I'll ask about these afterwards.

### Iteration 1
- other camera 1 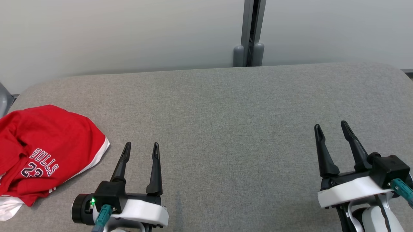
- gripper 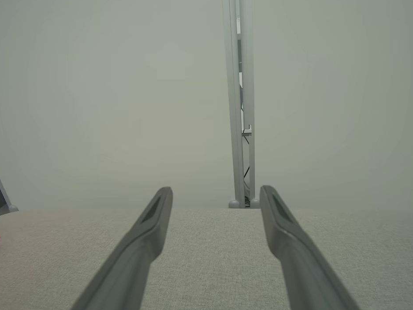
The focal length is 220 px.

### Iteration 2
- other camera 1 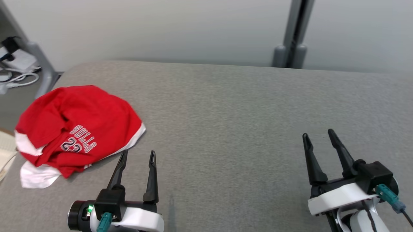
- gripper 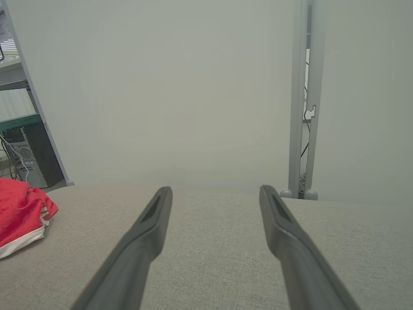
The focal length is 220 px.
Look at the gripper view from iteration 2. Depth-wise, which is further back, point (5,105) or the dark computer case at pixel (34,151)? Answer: Point (5,105).
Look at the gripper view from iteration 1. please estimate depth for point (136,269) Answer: 6.6 cm.
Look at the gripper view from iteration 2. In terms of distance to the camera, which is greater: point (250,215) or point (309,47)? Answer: Point (309,47).
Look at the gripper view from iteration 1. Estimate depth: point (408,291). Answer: 22.7 cm.
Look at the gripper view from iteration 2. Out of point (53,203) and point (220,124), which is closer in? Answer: Point (53,203).
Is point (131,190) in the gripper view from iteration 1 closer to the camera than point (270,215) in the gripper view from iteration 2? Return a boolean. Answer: False
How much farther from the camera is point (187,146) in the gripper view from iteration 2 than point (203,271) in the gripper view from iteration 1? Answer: 44.7 cm.
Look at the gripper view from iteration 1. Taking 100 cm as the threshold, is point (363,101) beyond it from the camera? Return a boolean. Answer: False
